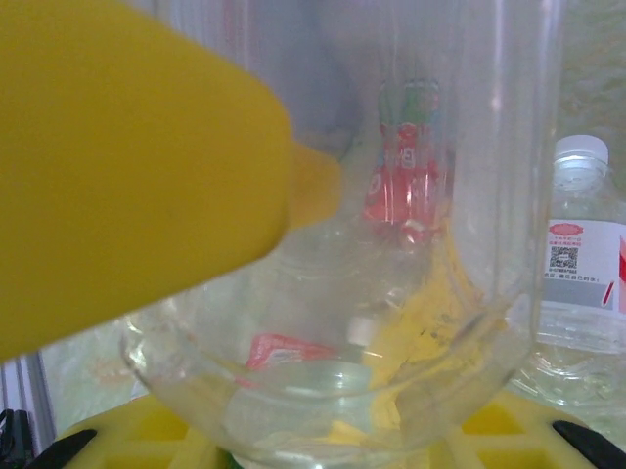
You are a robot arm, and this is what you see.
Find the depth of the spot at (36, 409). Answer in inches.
18.3 inches
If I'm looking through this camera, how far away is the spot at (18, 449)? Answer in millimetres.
440 millimetres
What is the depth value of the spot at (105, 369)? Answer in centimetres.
43.2 centimetres
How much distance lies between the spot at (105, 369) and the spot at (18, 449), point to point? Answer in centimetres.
14.2 centimetres
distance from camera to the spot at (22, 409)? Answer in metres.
0.477 metres
